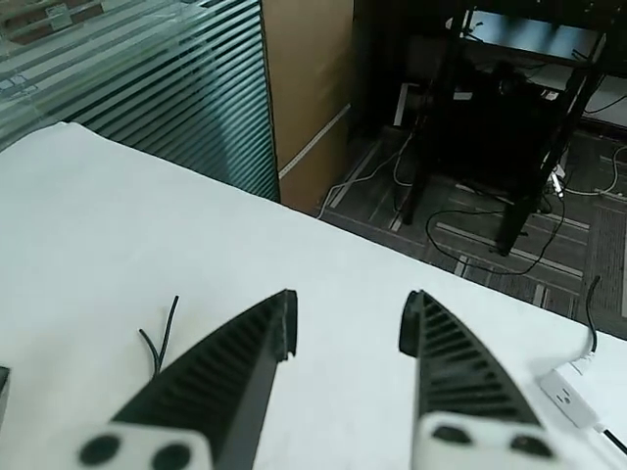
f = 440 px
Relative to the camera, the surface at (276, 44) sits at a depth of 1.076 metres.
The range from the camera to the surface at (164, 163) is 0.600 metres.
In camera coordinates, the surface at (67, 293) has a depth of 0.462 metres.
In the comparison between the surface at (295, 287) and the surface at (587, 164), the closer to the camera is the surface at (295, 287).
